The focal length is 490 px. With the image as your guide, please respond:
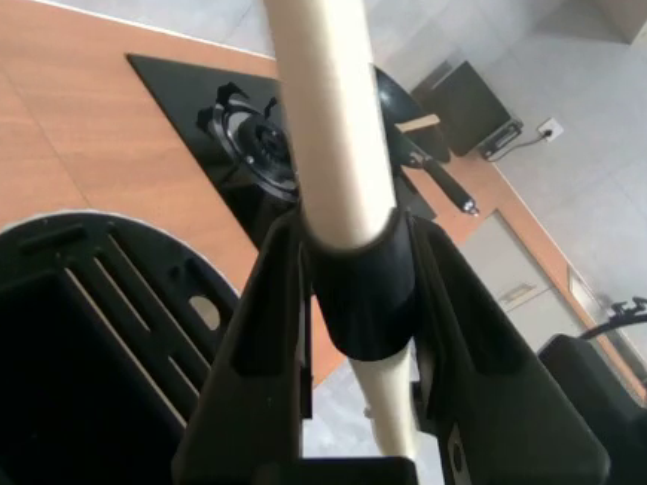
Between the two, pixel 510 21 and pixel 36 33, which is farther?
pixel 510 21

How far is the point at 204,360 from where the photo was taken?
21.0 centimetres

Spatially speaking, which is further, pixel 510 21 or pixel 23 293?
pixel 510 21

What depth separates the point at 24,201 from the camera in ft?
1.415

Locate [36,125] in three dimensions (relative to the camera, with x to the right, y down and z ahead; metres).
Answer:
(-0.296, -0.120, 0.495)

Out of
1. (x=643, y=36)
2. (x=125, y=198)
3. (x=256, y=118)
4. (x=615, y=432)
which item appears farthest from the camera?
(x=643, y=36)

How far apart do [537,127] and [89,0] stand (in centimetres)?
180.5

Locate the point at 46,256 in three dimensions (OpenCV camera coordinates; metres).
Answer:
(-0.107, 0.005, 0.185)

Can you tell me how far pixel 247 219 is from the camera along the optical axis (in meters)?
0.684

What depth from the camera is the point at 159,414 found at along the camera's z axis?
181mm

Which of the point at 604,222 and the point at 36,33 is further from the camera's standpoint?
the point at 604,222

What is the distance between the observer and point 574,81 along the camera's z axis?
1.926 meters

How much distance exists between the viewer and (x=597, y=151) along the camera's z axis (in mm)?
1937

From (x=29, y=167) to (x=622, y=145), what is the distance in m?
2.072

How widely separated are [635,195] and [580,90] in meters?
0.473

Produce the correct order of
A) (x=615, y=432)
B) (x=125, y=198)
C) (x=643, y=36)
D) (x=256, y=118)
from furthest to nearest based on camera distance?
(x=643, y=36), (x=256, y=118), (x=125, y=198), (x=615, y=432)

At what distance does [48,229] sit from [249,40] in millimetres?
995

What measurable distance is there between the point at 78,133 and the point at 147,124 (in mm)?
118

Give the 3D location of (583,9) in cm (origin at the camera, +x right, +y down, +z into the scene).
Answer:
(100.3, -89.7, 186.4)

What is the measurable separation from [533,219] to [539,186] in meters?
0.146

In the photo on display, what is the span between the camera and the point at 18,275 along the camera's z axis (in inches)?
6.84

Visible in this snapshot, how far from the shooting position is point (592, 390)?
0.551 feet

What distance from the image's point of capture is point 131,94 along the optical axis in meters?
0.649
